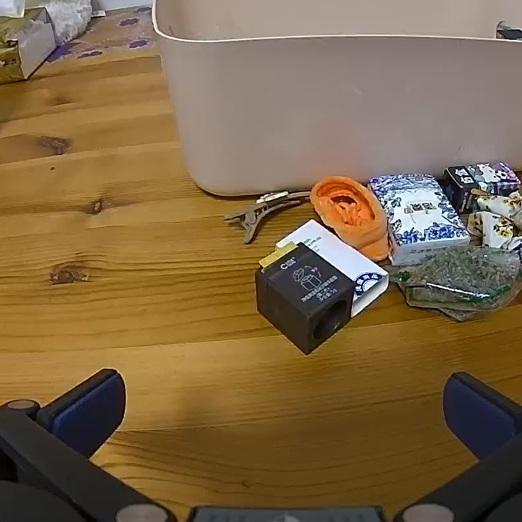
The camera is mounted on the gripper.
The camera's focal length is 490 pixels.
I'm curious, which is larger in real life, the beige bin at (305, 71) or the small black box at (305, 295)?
beige bin
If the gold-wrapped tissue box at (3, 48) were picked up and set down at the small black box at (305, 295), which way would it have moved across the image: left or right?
right
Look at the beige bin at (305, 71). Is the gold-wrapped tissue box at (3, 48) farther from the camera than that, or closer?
farther
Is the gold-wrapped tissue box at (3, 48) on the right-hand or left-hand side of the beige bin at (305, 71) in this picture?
left
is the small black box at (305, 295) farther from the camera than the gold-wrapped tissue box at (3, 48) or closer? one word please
closer
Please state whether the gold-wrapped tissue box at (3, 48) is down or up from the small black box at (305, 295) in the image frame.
up
